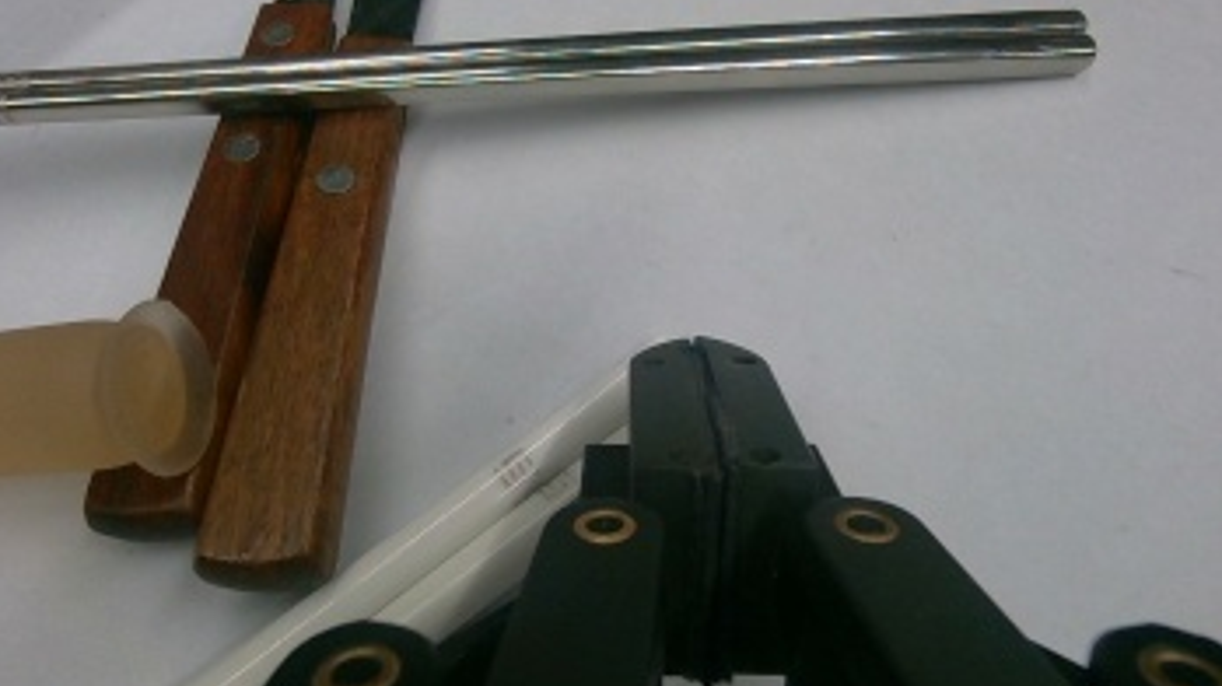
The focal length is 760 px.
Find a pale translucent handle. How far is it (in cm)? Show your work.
Pixel: (40, 404)
Edges: (49, 328), (51, 472)
Size in the image = sqrt((51 - 49)^2 + (472 - 328)^2) = 144 px
True size ≈ 1.8 cm
Depth = focal length * true size / size in the image = 760 * 1.8 / 144 = 9.5 cm
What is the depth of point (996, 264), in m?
0.143
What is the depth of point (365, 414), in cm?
11.8
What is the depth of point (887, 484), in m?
0.120
